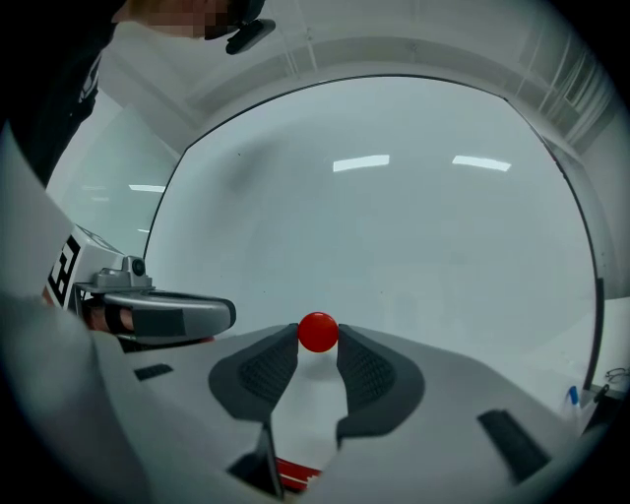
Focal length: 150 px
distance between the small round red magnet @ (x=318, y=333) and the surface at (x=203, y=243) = 25.2 cm
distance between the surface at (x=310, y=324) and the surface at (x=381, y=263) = 9.3 cm
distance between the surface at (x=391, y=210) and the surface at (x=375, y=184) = 4.0 cm
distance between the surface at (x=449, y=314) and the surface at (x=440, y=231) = 8.8 cm
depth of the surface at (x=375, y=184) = 16.8 cm
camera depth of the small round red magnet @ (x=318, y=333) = 10.2 cm
